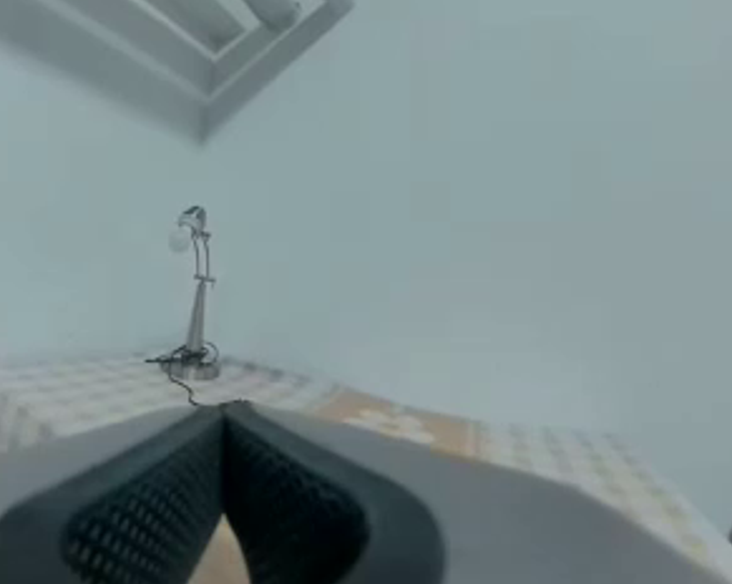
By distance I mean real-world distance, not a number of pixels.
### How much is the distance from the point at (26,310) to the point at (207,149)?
About 0.777 meters

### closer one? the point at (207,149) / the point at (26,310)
The point at (26,310)

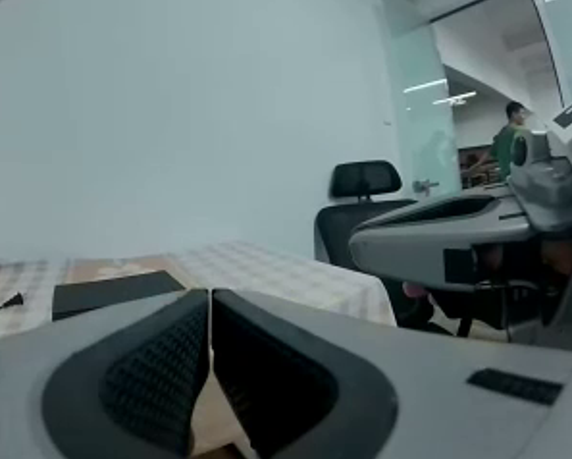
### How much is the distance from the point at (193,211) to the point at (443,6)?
About 2.812 meters

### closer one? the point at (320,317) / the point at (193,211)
The point at (320,317)

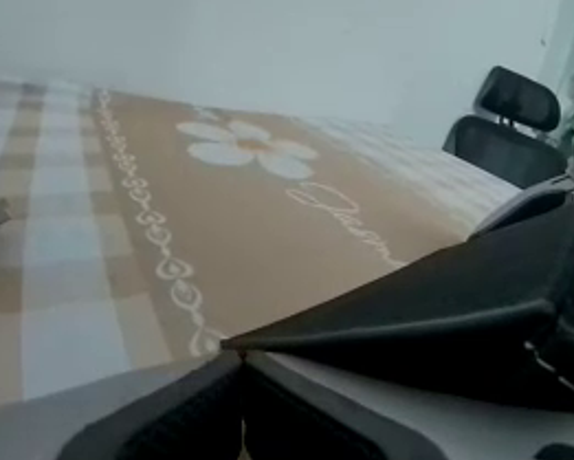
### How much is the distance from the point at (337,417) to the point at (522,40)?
About 1.598 meters

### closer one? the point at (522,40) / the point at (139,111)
The point at (139,111)

